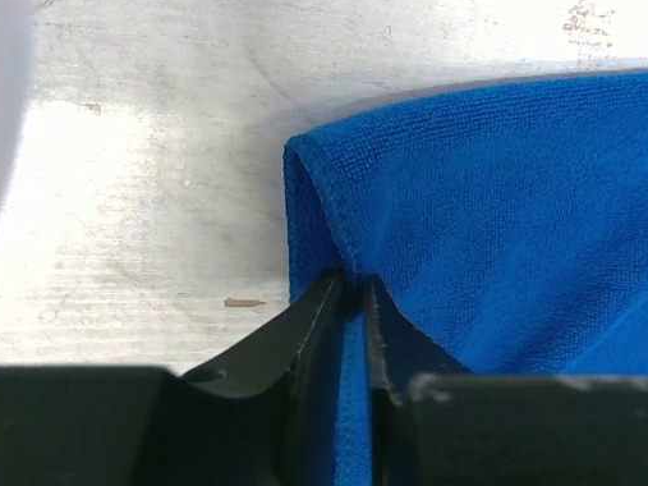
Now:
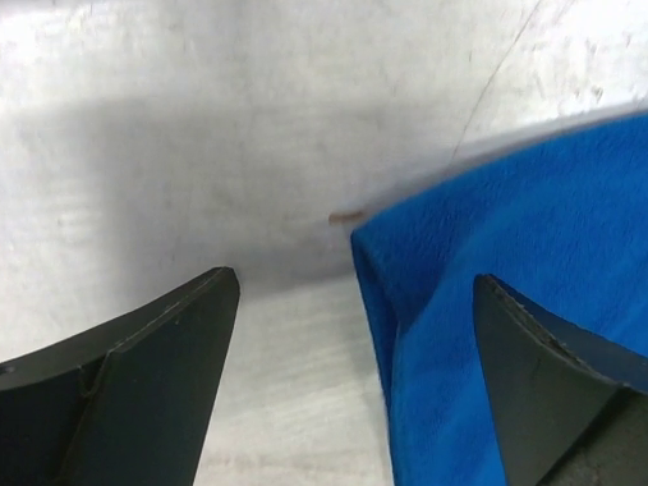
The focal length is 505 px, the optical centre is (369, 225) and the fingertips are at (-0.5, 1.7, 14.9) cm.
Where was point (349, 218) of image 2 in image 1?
[245, 305]
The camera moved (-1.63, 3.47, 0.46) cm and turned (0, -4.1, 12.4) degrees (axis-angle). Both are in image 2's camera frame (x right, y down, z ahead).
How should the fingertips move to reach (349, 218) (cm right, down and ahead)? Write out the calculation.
Same point in image 1: (245, 305)
Lens distortion: small
With the camera's turn undone = (245, 305) rotated by (0, 4.1, -12.4) degrees = (302, 324)
Disparity in y = 324 - 218 = 106 px
Pixels from centre = 324 - 225 = 99 px
Depth = (focal length * move down - pixels from centre * move ahead) / disparity = (505 * 3.47 - 99 * 0.46) / 106 = (1752.35 - 45.54) / 106 = 1706.81 / 106 = 16.1 cm
Right of the camera = (x - centre x) * depth / focal length = (349 - 369) * 16.1 / 505 = -0.6 cm
Down from the camera = (y - centre y) * depth / focal length = (218 - 225) * 16.1 / 505 = -0.2 cm
From the fingertips = (right, down, depth) - fingertips = (-0.6, -0.2, 16.1) - (-0.5, 1.7, 14.9) = (-0.1, -1.9, 1.2) cm
Between the fingers? no
